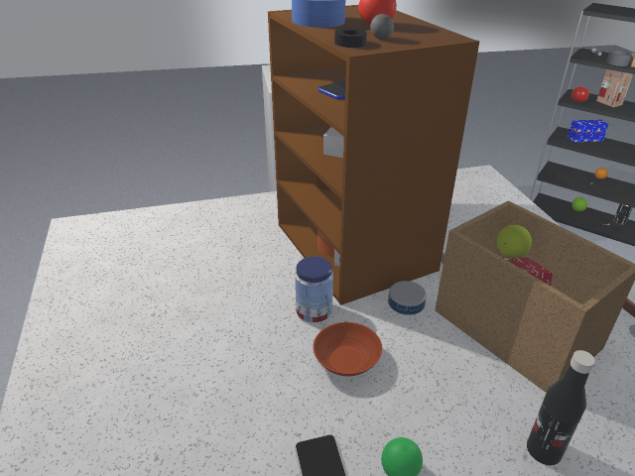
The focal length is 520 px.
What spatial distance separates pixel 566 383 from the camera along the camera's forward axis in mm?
761

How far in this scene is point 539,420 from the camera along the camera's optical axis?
2.697ft

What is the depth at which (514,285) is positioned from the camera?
937 millimetres

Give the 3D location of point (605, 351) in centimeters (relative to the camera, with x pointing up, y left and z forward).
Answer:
(-23.9, -60.7, 104.9)

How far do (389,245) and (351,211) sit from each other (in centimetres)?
15.4

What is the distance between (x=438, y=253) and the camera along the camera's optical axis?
1.23 meters

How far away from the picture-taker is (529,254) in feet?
3.66

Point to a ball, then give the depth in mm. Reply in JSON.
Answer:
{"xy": [402, 457], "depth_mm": 794}

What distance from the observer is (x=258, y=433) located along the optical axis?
2.969 ft

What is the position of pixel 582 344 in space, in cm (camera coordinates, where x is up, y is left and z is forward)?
(-19.7, -49.1, 92.4)

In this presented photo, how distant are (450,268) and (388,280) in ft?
0.60

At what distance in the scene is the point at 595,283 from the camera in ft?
3.30

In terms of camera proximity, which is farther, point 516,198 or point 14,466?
point 516,198

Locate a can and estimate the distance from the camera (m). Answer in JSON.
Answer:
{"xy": [407, 297], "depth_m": 1.138}

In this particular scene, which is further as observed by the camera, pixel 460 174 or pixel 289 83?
pixel 460 174

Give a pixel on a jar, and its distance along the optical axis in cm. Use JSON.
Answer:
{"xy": [314, 289], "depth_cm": 106.4}

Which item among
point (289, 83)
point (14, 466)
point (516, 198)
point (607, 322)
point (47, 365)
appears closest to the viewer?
point (14, 466)

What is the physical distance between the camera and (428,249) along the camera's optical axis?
1208mm

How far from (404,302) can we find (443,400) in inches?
9.39

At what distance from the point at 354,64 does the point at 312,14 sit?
21.1 centimetres
